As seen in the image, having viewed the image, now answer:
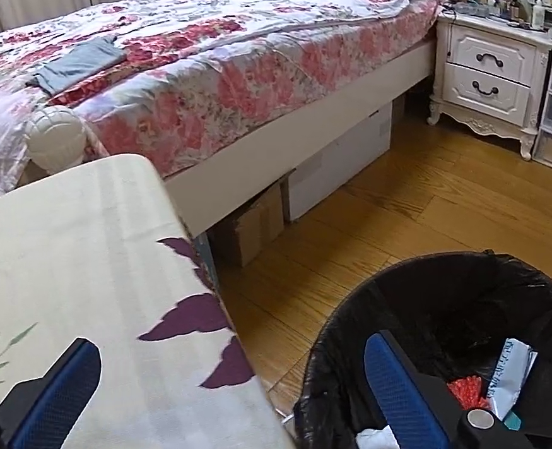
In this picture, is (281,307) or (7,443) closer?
(7,443)

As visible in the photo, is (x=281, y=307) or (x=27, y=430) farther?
(x=281, y=307)

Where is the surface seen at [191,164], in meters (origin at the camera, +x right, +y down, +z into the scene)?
(-0.166, -0.120, 0.753)

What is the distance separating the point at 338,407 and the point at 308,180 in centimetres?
98.8

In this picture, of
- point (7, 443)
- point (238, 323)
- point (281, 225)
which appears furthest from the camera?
point (281, 225)

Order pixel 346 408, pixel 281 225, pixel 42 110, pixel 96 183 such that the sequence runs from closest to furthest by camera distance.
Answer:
pixel 346 408 → pixel 96 183 → pixel 42 110 → pixel 281 225

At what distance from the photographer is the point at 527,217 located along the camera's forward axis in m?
1.206

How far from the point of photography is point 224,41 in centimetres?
75.4

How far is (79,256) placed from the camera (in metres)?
0.243

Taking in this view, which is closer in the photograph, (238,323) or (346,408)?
(346,408)

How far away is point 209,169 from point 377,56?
0.738 m

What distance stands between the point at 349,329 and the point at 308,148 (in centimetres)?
83.6

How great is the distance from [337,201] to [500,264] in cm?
101.5

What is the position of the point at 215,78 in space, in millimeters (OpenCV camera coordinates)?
(-111, -282, 705)

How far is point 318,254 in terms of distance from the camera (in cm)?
112.6

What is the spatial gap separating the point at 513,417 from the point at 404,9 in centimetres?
138.2

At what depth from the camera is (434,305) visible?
33.5 cm

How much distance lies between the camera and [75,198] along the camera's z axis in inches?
11.80

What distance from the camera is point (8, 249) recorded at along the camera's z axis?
0.251 meters

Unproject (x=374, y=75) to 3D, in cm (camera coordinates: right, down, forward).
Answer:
(33.5, -49.1, 119.3)

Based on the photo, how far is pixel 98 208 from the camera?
0.944 ft

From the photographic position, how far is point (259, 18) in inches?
34.52

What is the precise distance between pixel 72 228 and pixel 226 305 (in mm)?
762
